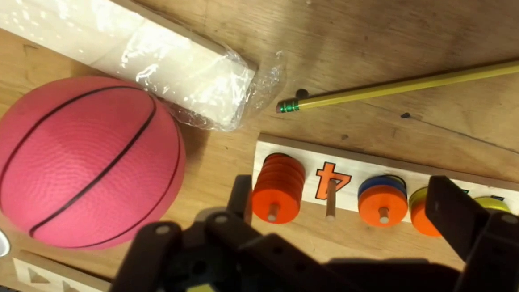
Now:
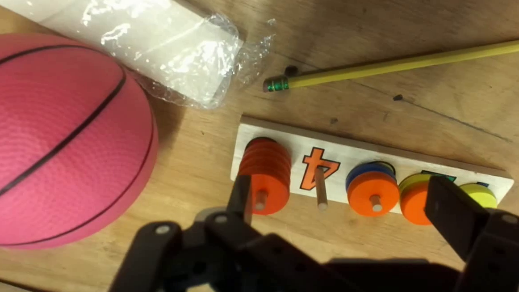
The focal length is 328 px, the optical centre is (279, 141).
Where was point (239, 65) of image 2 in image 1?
[251, 94]
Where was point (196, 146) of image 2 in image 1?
[222, 159]
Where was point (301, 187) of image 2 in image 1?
[316, 196]
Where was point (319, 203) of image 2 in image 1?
[327, 215]
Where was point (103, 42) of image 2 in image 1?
[137, 79]
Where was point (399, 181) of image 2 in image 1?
[409, 194]
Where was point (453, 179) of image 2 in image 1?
[466, 192]
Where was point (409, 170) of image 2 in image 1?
[420, 183]
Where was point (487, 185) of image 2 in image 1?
[502, 198]
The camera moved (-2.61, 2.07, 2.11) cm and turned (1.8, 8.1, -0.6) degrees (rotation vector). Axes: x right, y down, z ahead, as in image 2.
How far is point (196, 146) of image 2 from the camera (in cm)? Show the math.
Same point in image 1: (222, 159)
Lens distortion: small
Without the rotation = (222, 159) rotated by (-1.8, -8.1, 0.6) degrees = (172, 169)
Shift in x = 172 − 196 = -24 px
Pixels from centre = 172 − 279 = -107 px
Depth = (focal length × move right − pixels from centre × move ahead) ÷ shift = (328 × (-2.61) − (-107) × 2.11) ÷ (-24) = (-856.08 − (-225.77)) ÷ (-24) = -630.31 ÷ (-24) = 26.3 cm
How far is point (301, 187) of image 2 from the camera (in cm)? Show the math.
Same point in image 1: (316, 196)
Lens distortion: small
Without the rotation = (316, 196) rotated by (-1.8, -8.1, 0.6) degrees = (269, 206)
Shift in x = 269 − 301 = -32 px
Pixels from centre = 269 − 279 = -10 px
Depth = (focal length × move right − pixels from centre × move ahead) ÷ shift = (328 × (-2.61) − (-10) × 2.11) ÷ (-32) = (-856.08 − (-21.1)) ÷ (-32) = -834.98 ÷ (-32) = 26.1 cm
